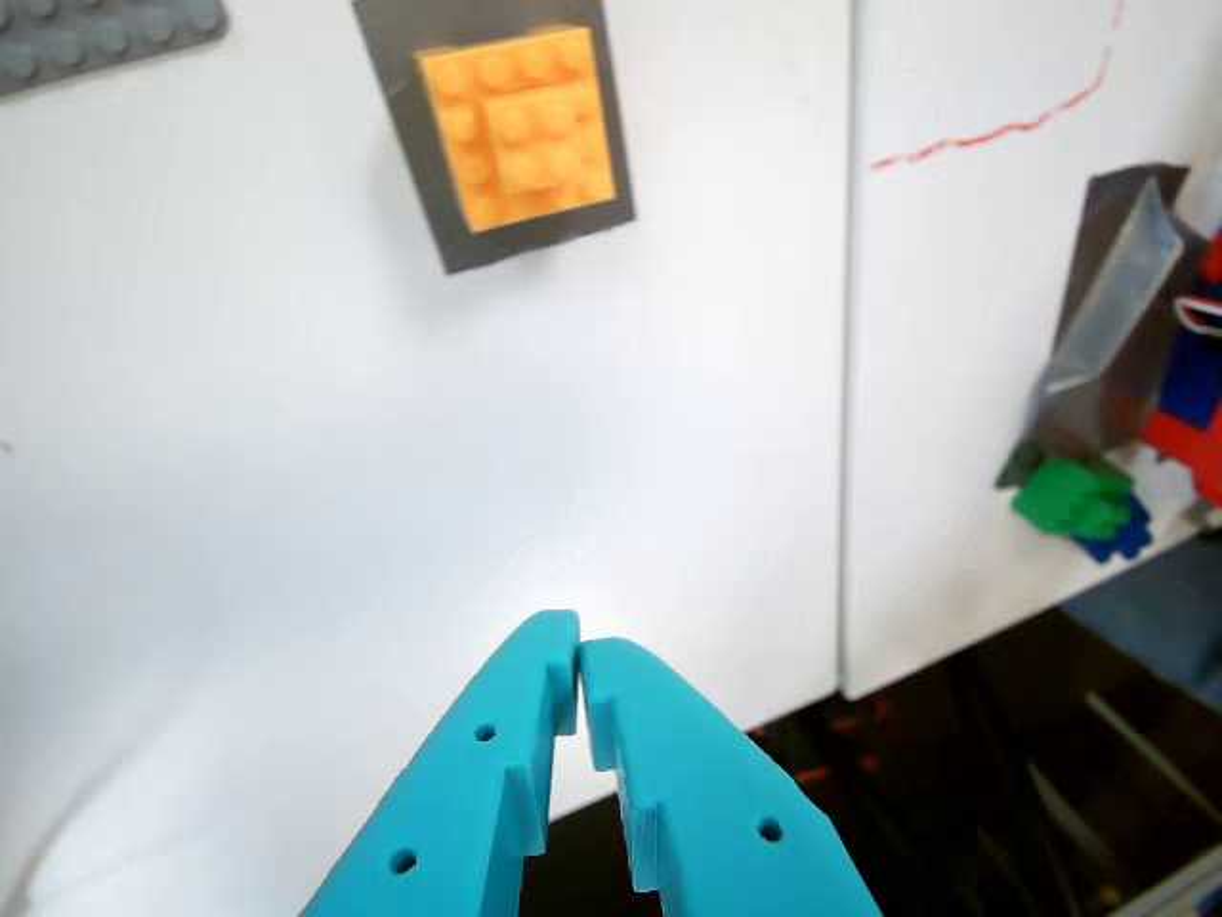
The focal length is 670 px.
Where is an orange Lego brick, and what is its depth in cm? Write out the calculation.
Pixel: (516, 104)
Opposite edges: (444, 143), (602, 116)
Span in pixels = √((602 - 444)² + (143 - 116)²) = 160 px
True span ≈ 3.0 cm
Distance = focal length · true span / span in pixels = 670 · 3.0 / 160 = 12.6 cm
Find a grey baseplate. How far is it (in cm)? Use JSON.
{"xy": [417, 33], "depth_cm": 12.7}
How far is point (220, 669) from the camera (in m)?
0.19
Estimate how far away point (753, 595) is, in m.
0.25
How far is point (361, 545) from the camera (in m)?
0.18
